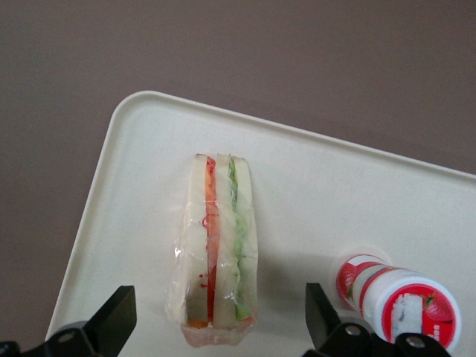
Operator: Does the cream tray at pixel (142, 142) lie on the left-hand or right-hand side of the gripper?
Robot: left
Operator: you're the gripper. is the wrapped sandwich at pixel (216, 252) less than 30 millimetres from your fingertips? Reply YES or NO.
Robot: YES
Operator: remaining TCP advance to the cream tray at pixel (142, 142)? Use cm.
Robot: about 11.6 centimetres
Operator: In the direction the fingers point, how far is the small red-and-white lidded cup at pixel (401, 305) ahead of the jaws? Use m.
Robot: about 0.007 metres
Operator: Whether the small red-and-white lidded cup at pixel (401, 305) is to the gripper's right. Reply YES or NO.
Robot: YES
